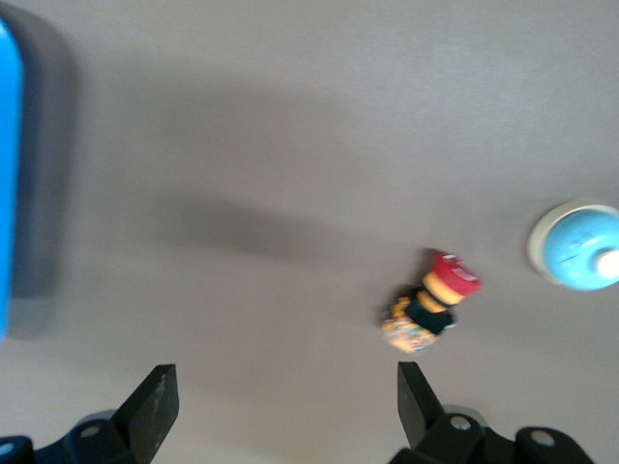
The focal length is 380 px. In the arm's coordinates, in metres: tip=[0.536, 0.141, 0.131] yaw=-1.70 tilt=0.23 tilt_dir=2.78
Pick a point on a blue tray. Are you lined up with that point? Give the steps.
Blue tray: pixel (7, 181)
Spot straight below the gripper: (305, 253)
Error right in the picture ~ -0.196 m
Error up in the picture ~ 0.064 m
Picture right, in the arm's axes = (cos(yaw), sin(yaw)) = (cos(-1.70), sin(-1.70)) = (-0.129, -0.992)
Picture up, in the arm's axes = (-sin(yaw), cos(yaw)) = (0.992, -0.129)
Move = error right * picture right + error up * picture up = -0.196 * (-0.129, -0.992) + 0.064 * (0.992, -0.129) = (0.089, 0.186) m
Goal = tip + move = (0.536, 0.141) + (0.089, 0.186) = (0.625, 0.327) m
Distance to move = sqrt(0.089**2 + 0.186**2) = 0.206 m
Lined up (within 0.02 m)? 0.206 >= 0.02, so no
